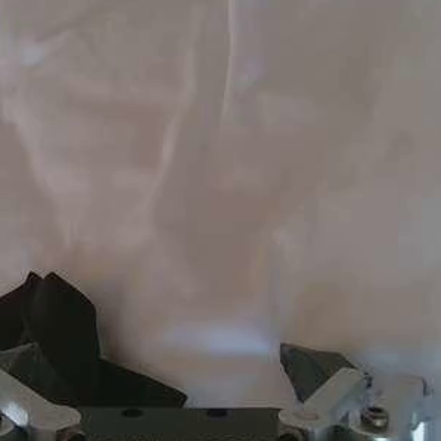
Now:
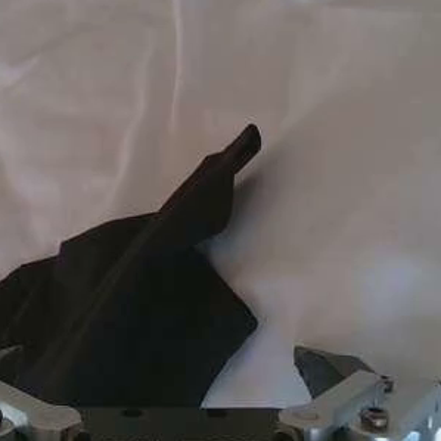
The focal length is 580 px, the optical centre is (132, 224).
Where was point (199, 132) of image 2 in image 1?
[258, 125]
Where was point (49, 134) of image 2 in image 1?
[78, 121]
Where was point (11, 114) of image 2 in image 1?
[36, 95]
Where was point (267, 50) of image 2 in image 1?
[342, 29]
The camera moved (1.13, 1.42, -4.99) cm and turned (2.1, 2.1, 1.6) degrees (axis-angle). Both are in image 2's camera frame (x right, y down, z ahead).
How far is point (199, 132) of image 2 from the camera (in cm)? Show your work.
Match in image 1: (258, 125)
Lens distortion: small
Without the rotation = (258, 125) rotated by (-2.1, -2.1, -1.6) degrees = (233, 144)
Parallax in x = 233 - 199 = 34 px
Pixels from centre = 233 - 132 = 101 px
Depth = (focal length * move right - pixels from centre * move ahead) / parallax = (580 * 1.13 - 101 * (-4.99)) / 34 = (655.4 - (-503.99)) / 34 = 1159.39 / 34 = 34.1 cm
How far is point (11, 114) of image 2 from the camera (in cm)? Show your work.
Match in image 1: (36, 95)
Lens distortion: small
Without the rotation = (36, 95) rotated by (-2.1, -2.1, -1.6) degrees = (12, 119)
Parallax in y = 119 - 114 = 5 px, too small to triangulate
Estimated depth: about 51.4 cm
